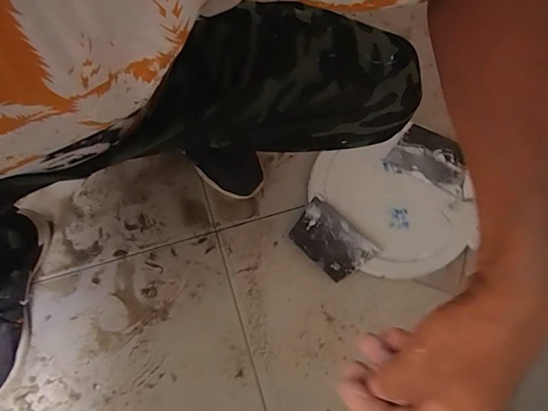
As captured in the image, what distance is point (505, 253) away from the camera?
0.22 m

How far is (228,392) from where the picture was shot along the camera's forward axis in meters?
0.65

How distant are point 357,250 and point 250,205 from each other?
0.21 m

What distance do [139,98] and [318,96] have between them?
0.19m

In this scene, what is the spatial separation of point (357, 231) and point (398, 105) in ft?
1.11

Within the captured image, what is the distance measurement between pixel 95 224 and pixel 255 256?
0.993ft

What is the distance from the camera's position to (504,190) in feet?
0.76

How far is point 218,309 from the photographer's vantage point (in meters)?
0.70

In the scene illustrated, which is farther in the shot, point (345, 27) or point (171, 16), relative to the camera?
point (345, 27)

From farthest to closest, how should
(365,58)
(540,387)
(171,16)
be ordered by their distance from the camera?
(540,387), (365,58), (171,16)

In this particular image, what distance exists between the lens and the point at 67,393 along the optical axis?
64.6 centimetres

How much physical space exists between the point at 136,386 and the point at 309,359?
287mm

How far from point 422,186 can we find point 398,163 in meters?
0.06

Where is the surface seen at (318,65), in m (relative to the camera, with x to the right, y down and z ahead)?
(0.046, -0.144, 0.416)

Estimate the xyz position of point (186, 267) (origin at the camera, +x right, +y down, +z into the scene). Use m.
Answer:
(-0.158, 0.111, 0.719)

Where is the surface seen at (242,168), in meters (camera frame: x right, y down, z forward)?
(-0.058, -0.068, 0.747)

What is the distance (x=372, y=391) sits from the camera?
10.56 inches

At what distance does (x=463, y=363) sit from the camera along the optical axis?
211mm

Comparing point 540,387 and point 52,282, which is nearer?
point 540,387

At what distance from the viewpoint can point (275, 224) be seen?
0.75 m

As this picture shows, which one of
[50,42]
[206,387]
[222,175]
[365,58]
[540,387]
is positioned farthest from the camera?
[222,175]

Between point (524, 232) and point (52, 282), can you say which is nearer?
point (524, 232)

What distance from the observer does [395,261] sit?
71.1 centimetres
